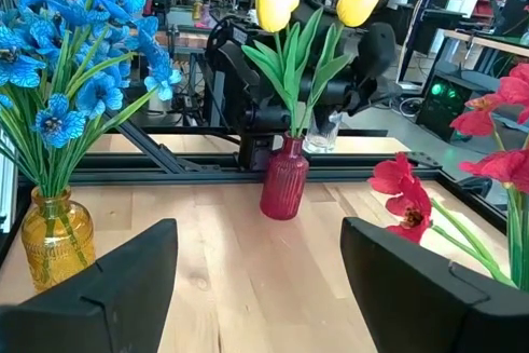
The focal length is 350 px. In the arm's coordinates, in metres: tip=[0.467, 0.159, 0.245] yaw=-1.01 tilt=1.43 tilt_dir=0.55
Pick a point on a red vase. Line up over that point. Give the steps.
Red vase: at (287, 168)
Going straight down, the gripper lands: below the image
Gap right in the image: about 0.088 m
Gap up in the image: about 0.347 m
Image right, in the arm's axes = (cos(yaw), sin(yaw)) = (cos(-1.01), sin(-1.01)) = (0.532, -0.847)
Image up, in the arm's axes = (-sin(yaw), cos(yaw)) = (0.847, 0.532)
Move = gap right * image right + gap up * image up = 0.088 * (0.532, -0.847) + 0.347 * (0.847, 0.532) = (0.341, 0.110) m
Goal = tip + move = (0.467, 0.159) + (0.341, 0.110) = (0.808, 0.269) m
Length of the move = sqrt(0.341^2 + 0.110^2) = 0.358 m
Lined up before the move (within 0.02 m)? 0.358 >= 0.02, so no
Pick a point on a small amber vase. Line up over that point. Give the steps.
Small amber vase: at (57, 221)
Going straight down, the gripper lands: below the image
Gap right in the image: about -0.157 m
Gap up in the image: about 0.180 m
Image right, in the arm's axes = (cos(yaw), sin(yaw)) = (cos(-1.01), sin(-1.01)) = (0.532, -0.847)
Image up, in the arm's axes = (-sin(yaw), cos(yaw)) = (0.847, 0.532)
Move = gap right * image right + gap up * image up = -0.157 * (0.532, -0.847) + 0.180 * (0.847, 0.532) = (0.069, 0.229) m
Goal = tip + move = (0.467, 0.159) + (0.069, 0.229) = (0.536, 0.388) m
Length of the move = sqrt(0.069^2 + 0.229^2) = 0.239 m
Lined up before the move (within 0.02 m)? 0.239 >= 0.02, so no
